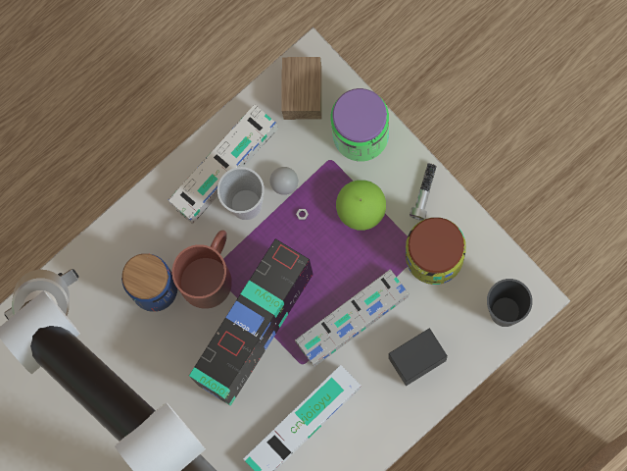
Prompt: Guess how far the box at 352,318 is from the lens. (in meters)
Response: about 3.03 m

Prompt: Does point 222,160 or point 588,253 sit farther from the camera?
Response: point 588,253

Prompt: Say which is more distant from the camera: point 556,61 or the mug at 203,274.
Response: point 556,61

Prompt: Please compute the straight-line distance between point 135,292 and the box at 352,318. (in meters)
Response: about 0.33 m

Prompt: Find the distance between the block at 302,87 and the camera. (in meters)
Response: about 3.07 m

Prompt: please estimate depth for point 190,423
(in meters)
Response: about 3.05 m

